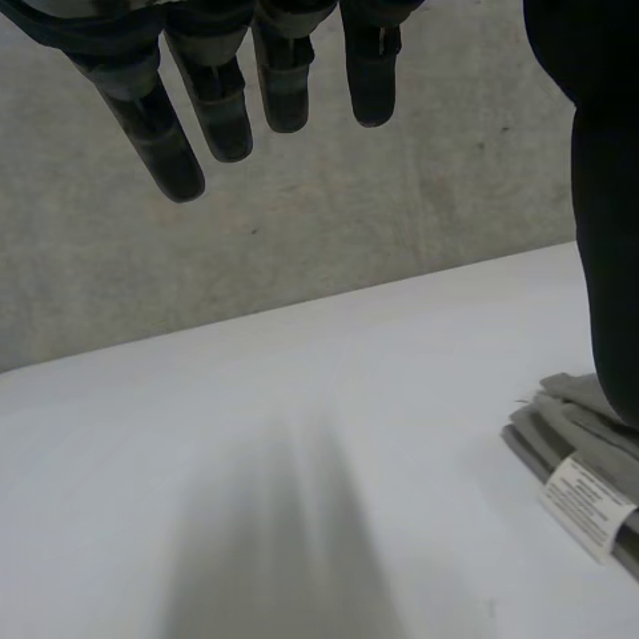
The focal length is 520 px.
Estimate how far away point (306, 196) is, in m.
0.636
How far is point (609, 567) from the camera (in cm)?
20.4
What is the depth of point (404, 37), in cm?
61.5
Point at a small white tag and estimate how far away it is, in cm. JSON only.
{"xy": [590, 525], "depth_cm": 21.7}
